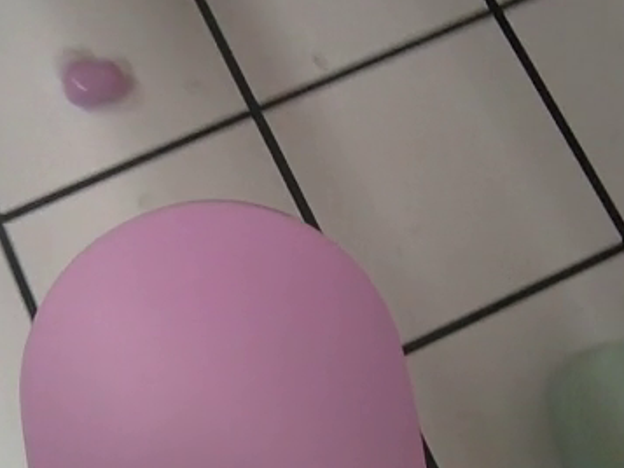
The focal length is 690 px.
Let me check the distance from pixel column 222, row 194 to the pink earbud at column 95, row 81. Give it in centimeters. Tell me briefly.
roughly 6.0 centimetres

Which is nearer to us in this shot, the pink earbud at column 95, row 81 or pixel column 256, row 252? Tell me briefly.
Pixel column 256, row 252, by the look of it.

How far is it from pixel column 572, row 275 over to pixel column 451, row 269? Give it in centimeters. Answer in a sentence.
I'd say 4.3 centimetres.

From the camera, how far is pixel column 222, row 194? Give it in centimeters. Answer in a sentence.
Its depth is about 24.4 centimetres.

Estimate the camera's range to pixel column 572, row 275. Give it in centimeters. Tell me briefly.
Maybe 25.3 centimetres.

I need to know: is pixel column 182, row 294 nearer the camera than pixel column 205, row 61 is? (yes/no)
yes

